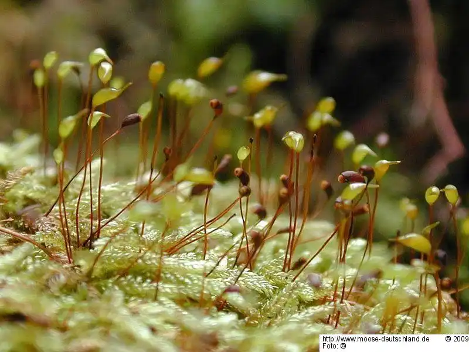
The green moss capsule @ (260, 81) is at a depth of 61 mm.
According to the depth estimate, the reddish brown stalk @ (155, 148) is 58 mm from the camera.
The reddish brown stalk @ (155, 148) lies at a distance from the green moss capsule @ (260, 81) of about 10 mm.
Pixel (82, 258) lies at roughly 47 mm from the camera.
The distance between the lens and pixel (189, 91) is 57 mm.
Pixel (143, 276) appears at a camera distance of 50 mm.
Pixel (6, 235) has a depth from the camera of 51 mm.
